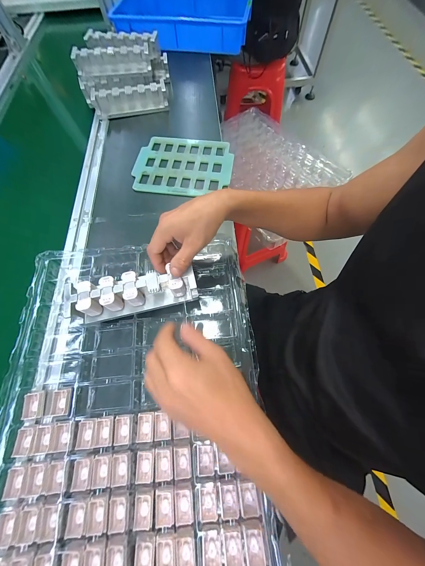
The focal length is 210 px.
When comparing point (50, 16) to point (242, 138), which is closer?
point (242, 138)

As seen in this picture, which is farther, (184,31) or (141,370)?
(184,31)

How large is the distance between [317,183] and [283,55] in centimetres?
91.6

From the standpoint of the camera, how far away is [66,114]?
97.1 centimetres

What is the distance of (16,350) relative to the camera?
318 mm

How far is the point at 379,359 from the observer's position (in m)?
0.25

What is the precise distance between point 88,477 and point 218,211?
0.39m

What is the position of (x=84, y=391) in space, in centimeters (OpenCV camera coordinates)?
(-19.3, 16.4, 31.9)

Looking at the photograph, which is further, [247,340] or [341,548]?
[247,340]

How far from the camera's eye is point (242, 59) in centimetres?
111.3

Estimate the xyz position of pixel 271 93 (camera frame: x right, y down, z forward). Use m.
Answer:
(0.366, -1.177, 1.312)

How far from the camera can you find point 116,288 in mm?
309

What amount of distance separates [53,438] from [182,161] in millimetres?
567

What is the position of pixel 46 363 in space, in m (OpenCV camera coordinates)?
(-0.261, 0.127, 0.334)

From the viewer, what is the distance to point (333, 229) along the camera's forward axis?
0.36 m

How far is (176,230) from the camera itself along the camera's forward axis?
0.932 ft

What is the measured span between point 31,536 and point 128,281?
321 millimetres

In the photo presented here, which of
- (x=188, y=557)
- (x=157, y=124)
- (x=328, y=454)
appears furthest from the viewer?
(x=157, y=124)

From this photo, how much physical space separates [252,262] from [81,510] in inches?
37.48

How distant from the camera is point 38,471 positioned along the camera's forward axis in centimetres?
27.8

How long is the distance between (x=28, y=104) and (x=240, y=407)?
131.5 cm

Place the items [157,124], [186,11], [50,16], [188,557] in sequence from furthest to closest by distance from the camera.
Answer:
1. [50,16]
2. [186,11]
3. [157,124]
4. [188,557]

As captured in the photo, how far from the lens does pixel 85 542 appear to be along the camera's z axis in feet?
0.81
